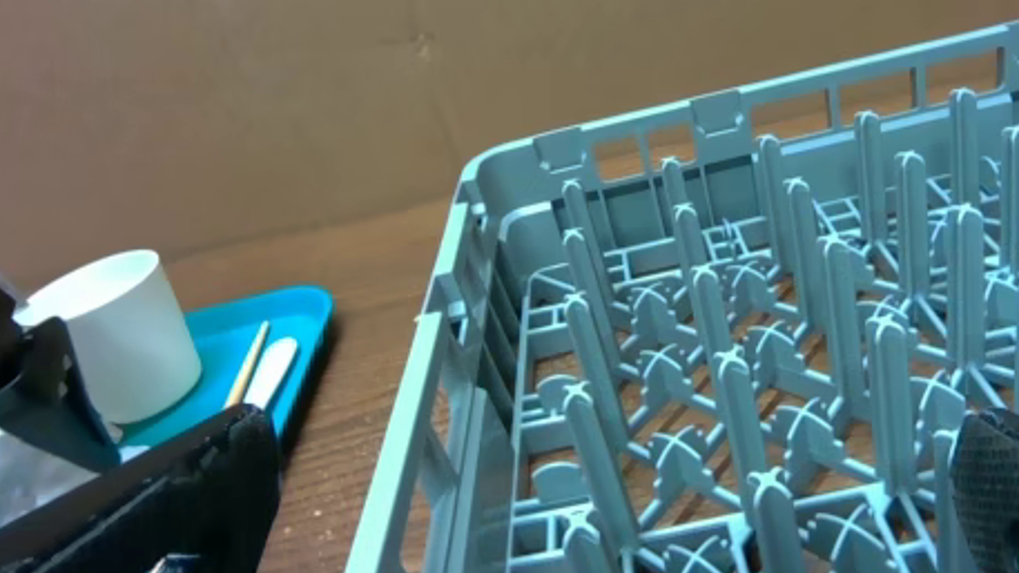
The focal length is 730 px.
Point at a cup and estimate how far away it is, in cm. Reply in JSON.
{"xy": [114, 304], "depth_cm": 39.0}
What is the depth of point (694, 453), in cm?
28.3
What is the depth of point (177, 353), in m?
0.43
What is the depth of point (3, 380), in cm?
29.3
